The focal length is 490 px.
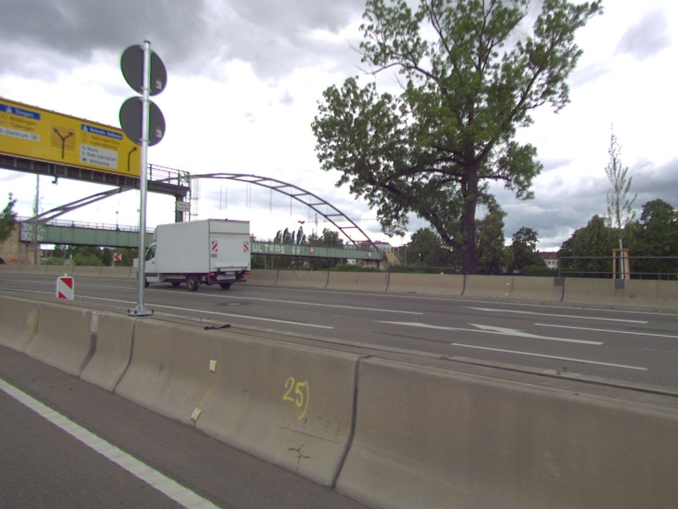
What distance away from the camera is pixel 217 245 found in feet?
67.9

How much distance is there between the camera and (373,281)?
66.3ft

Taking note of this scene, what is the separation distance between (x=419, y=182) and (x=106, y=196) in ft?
178

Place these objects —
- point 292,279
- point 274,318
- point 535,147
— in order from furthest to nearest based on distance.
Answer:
1. point 535,147
2. point 292,279
3. point 274,318

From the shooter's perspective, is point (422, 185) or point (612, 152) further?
point (422, 185)

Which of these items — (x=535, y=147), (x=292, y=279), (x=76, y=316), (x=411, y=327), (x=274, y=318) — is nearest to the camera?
(x=76, y=316)

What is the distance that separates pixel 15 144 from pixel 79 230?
44.6 meters

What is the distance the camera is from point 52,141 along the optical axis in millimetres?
25172

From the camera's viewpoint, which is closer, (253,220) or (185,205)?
(253,220)

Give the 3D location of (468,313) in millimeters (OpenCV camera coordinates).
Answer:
(3312, 1464, 12367)

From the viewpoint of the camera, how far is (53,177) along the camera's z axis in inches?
1057

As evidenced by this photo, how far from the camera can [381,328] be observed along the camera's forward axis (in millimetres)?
10182

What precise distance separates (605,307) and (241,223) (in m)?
14.1

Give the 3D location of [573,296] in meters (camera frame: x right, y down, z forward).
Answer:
(7.08, 1.21, 14.40)

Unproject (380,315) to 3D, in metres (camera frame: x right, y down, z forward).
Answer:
(1.05, 1.49, 12.30)

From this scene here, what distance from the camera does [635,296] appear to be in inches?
522

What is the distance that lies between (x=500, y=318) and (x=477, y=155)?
54.7ft

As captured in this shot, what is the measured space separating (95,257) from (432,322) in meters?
35.0

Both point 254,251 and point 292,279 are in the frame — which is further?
point 292,279

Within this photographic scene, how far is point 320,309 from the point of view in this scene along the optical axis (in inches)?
552

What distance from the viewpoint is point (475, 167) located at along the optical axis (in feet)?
79.9

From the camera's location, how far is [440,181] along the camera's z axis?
26144mm

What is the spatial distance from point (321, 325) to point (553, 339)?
4.75 m
